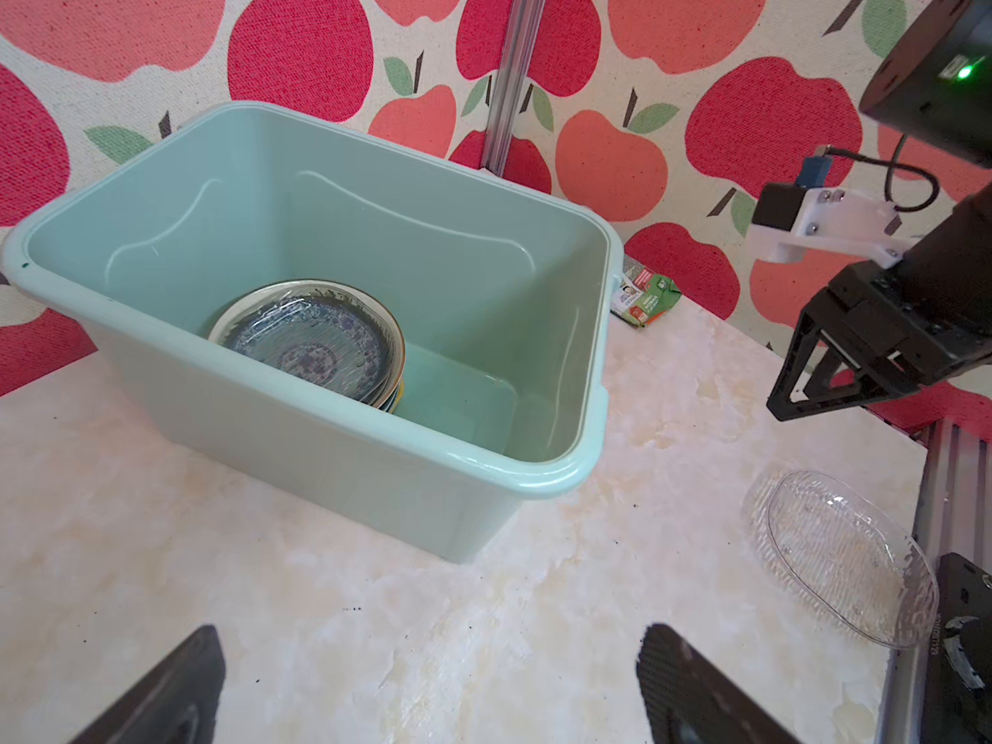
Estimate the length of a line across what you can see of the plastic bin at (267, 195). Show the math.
True span: about 35.7 cm
Opposite edges: (64, 196), (604, 420)
Span in the image = sqrt((604 - 64)^2 + (420 - 196)^2) = 585 px
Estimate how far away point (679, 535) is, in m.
0.42
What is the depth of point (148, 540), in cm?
35.5
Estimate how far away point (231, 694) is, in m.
0.31
